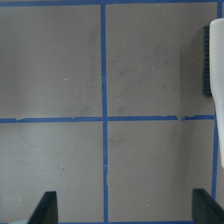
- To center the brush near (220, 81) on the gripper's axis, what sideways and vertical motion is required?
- Move the gripper 19.5 cm right and 9.4 cm up.
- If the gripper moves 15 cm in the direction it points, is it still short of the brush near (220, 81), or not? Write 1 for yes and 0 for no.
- 1
